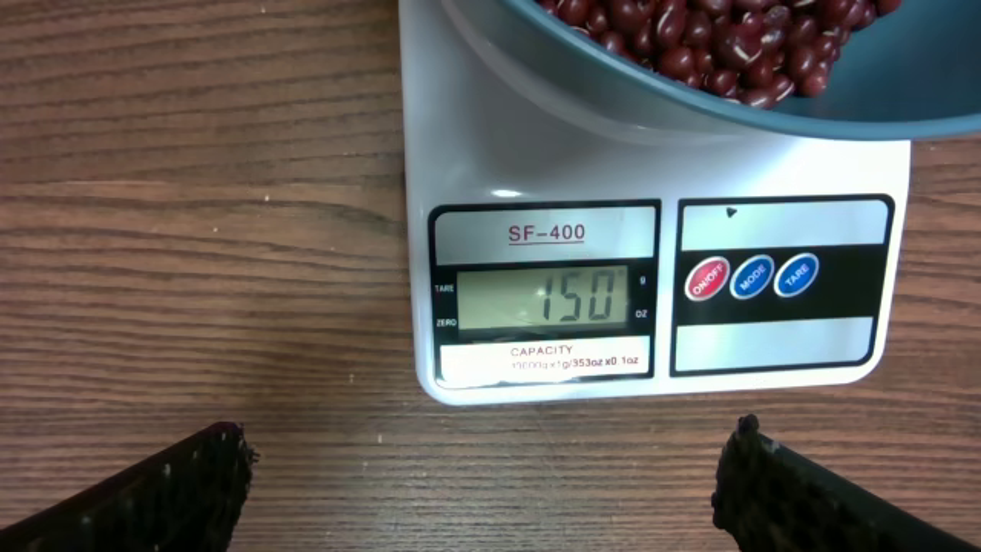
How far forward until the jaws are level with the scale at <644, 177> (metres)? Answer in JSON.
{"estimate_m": 0.074}
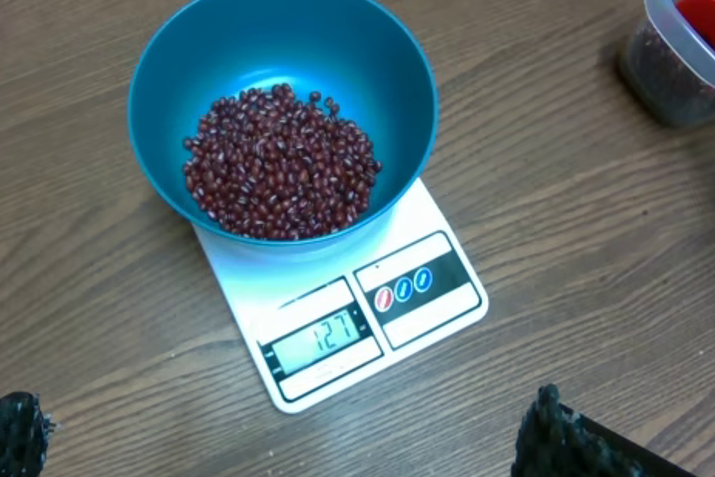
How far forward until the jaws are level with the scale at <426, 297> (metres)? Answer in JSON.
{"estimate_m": 0.204}
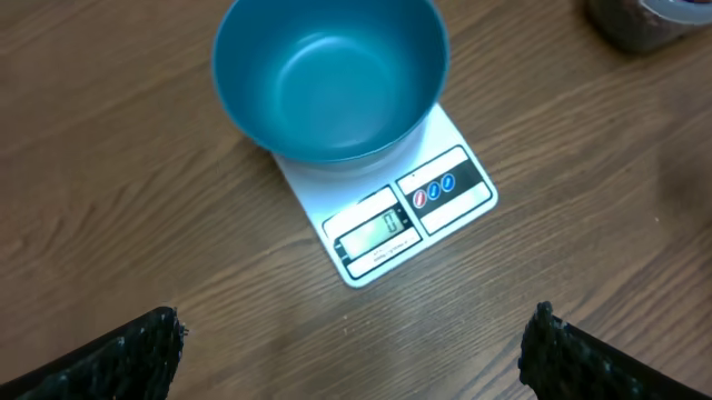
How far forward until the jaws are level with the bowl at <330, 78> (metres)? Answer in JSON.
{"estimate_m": 0.264}
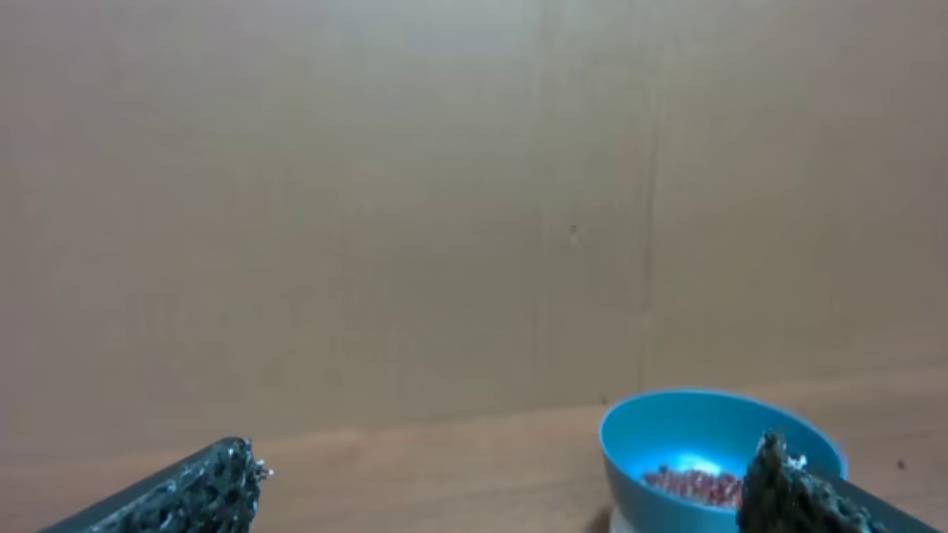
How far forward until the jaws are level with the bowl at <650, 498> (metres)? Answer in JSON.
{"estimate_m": 0.164}
